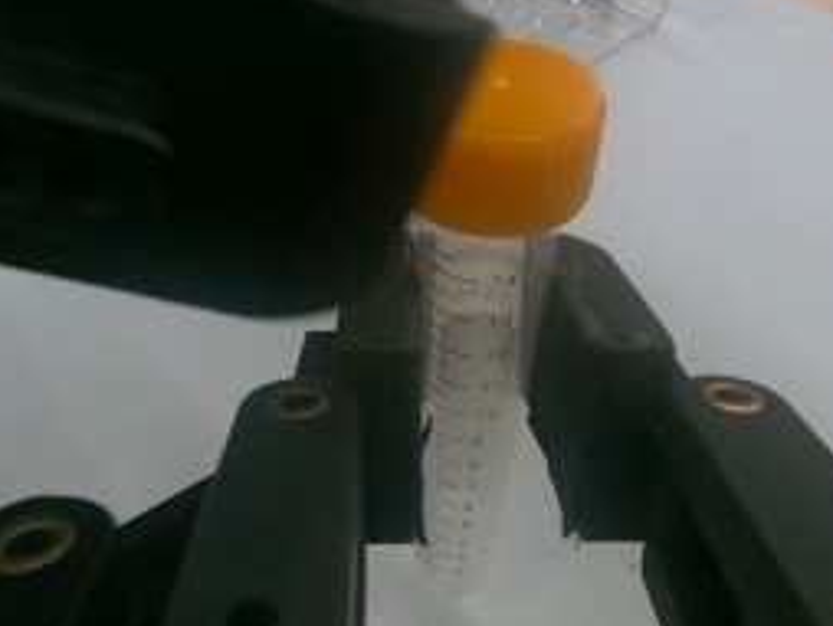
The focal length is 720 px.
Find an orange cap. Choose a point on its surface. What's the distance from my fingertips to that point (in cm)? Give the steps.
Where the fingertips would meet: at (478, 342), depth: about 11.2 cm
Orange cap: at (506, 188), depth: about 5.9 cm
Ahead = object depth - fingertip depth = 5.9 - 11.2 = -5.3 cm
Right of the fingertips: about -0.2 cm
Down from the fingertips: about -1.6 cm
Distance = sqrt(ahead^2 + right^2 + down^2) = sqrt((-5.3)^2 + (-0.2)^2 + (-1.6)^2) = 5.5 cm
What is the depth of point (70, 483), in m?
0.18
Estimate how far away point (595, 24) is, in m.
0.31
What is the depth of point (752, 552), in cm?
5.6
